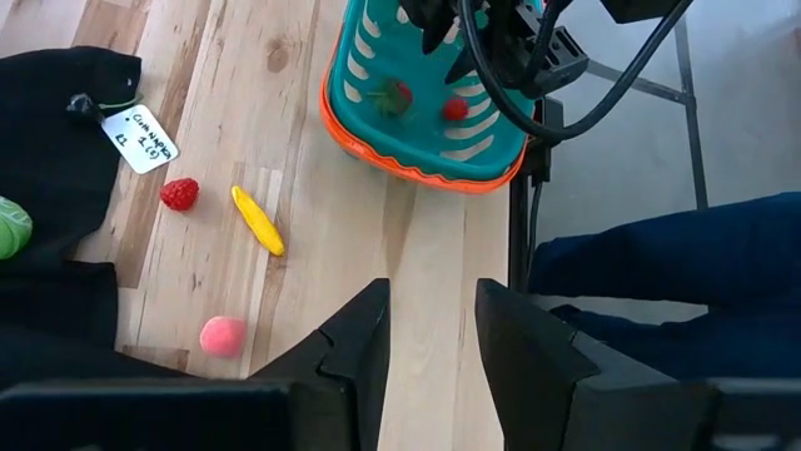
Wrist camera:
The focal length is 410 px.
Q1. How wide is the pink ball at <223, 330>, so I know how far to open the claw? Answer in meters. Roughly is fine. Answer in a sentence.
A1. The pink ball at <223, 330> is approximately 0.03 m in width.

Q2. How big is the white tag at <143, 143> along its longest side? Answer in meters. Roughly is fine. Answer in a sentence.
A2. At full length, the white tag at <143, 143> measures close to 0.05 m.

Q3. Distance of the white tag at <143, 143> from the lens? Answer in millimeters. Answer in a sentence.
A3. Seen from the camera, the white tag at <143, 143> lies at a depth of 319 mm.

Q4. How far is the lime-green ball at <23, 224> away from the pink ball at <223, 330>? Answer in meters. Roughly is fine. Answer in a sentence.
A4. The vector from the lime-green ball at <23, 224> to the pink ball at <223, 330> has a length of 0.14 m.

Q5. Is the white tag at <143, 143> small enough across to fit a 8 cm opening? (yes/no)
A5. yes

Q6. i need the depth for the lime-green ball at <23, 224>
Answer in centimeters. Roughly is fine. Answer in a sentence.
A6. From the lens, the lime-green ball at <23, 224> is about 26 cm away.

